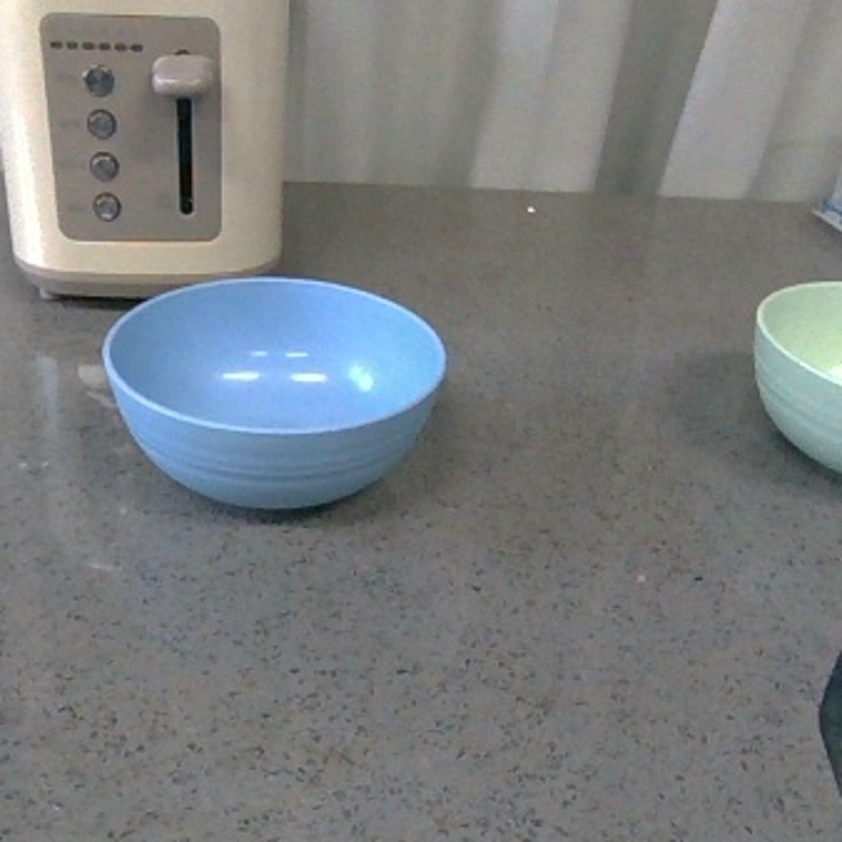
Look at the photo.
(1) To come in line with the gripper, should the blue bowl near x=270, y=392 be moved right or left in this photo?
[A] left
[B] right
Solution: [B] right
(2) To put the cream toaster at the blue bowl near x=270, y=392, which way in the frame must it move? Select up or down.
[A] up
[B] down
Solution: [B] down
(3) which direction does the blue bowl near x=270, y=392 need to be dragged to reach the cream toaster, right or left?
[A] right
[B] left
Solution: [B] left
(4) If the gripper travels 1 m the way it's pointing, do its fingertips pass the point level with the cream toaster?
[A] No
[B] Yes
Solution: [B] Yes
